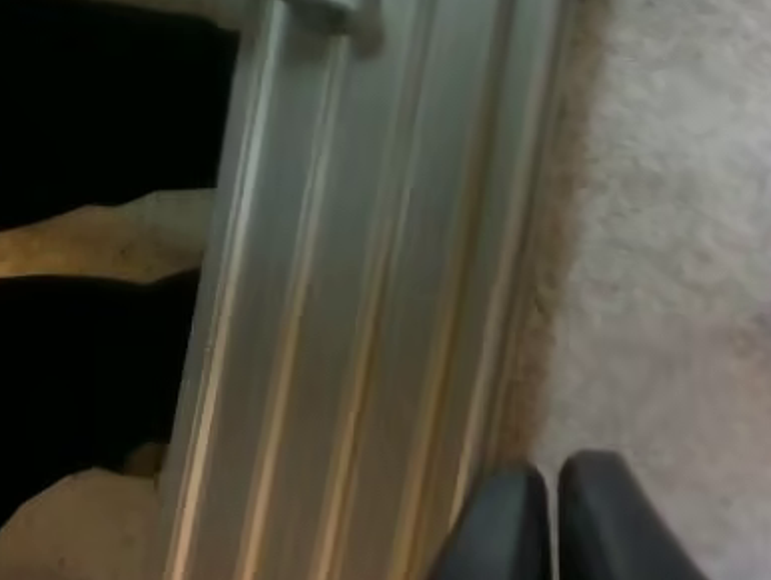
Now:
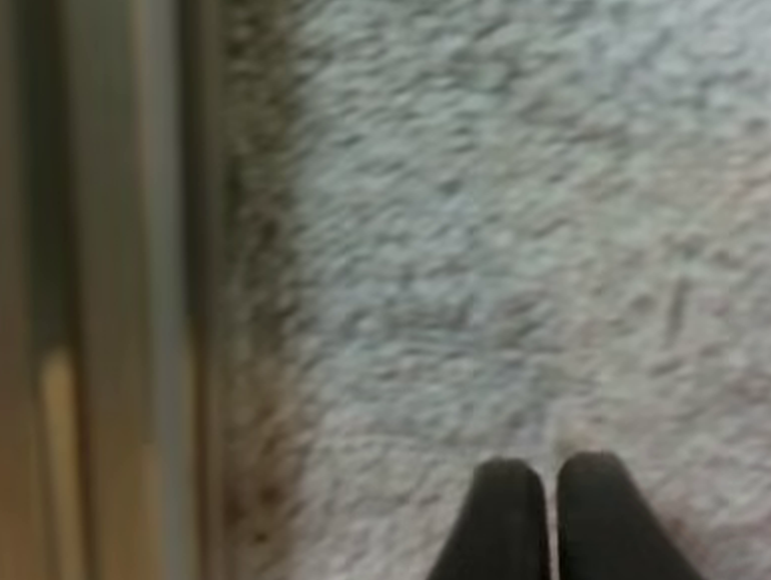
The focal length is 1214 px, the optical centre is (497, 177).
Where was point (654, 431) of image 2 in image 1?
[742, 233]
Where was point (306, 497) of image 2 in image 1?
[561, 271]
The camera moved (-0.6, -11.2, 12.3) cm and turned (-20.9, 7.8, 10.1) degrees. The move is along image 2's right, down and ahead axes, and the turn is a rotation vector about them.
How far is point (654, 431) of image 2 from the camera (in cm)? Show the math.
Same point in image 1: (742, 233)
Lens distortion: small
With the camera's turn undone = (742, 233) rotated by (20.9, -7.8, -10.1) degrees = (547, -251)
Parallax in y = -251 − 431 = -682 px
Pixels from centre = -251 − 177 = -428 px
Depth = (focal length × move down − pixels from centre × move ahead) ÷ parallax = (1214 × (-11.2) − (-428) × 12.3) ÷ (-682) = (-13596.8 − (-5264.4)) ÷ (-682) = -8332.4 ÷ (-682) = 12.2 cm
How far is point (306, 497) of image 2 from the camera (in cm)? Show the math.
Same point in image 1: (561, 271)
Lens distortion: small
With the camera's turn undone = (561, 271) rotated by (20.9, -7.8, -10.1) degrees = (369, -179)
Parallax in y = -179 − 497 = -676 px
Pixels from centre = -179 − 177 = -356 px
Depth = (focal length × move down − pixels from centre × move ahead) ÷ parallax = (1214 × (-11.2) − (-356) × 12.3) ÷ (-676) = (-13596.8 − (-4378.8)) ÷ (-676) = -9218 ÷ (-676) = 13.6 cm
